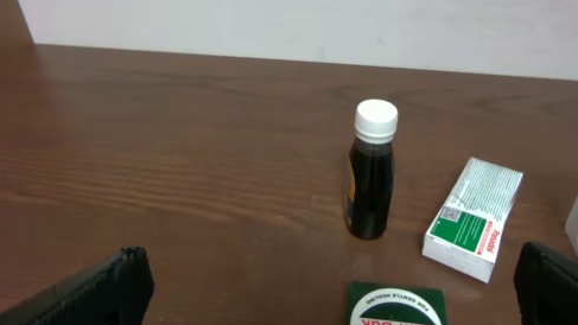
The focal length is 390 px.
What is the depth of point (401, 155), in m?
0.41
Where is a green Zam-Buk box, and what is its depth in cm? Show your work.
Position in the image: (397, 312)
Endpoints: (347, 311), (445, 311)
Span in the image = 445 - 347 = 98 px
Actual span ≈ 6.2 cm
Depth = focal length * actual span / span in the image = 390 * 6.2 / 98 = 24.7 cm
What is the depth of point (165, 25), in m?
0.61
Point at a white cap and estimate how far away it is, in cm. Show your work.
Position in the image: (375, 110)
Endpoints: (355, 121), (397, 121)
Span in the image = 397 - 355 = 42 px
Actual span ≈ 2.8 cm
Depth = focal length * actual span / span in the image = 390 * 2.8 / 42 = 26.0 cm
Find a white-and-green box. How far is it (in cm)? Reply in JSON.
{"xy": [462, 237], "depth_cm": 28.4}
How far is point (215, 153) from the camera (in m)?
0.41
